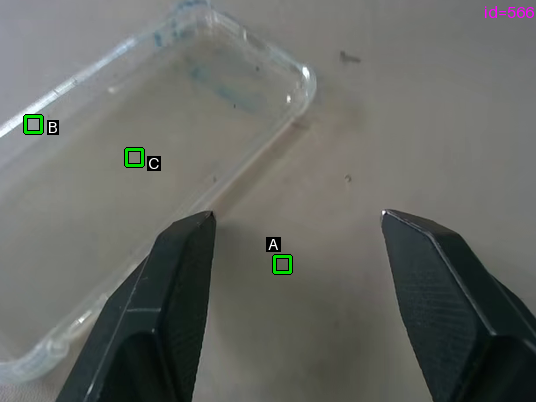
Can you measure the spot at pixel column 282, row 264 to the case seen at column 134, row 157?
5.9 cm
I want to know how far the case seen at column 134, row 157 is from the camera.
11.4 cm
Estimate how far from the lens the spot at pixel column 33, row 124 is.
11.5 cm
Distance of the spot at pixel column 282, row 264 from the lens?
10.1 cm
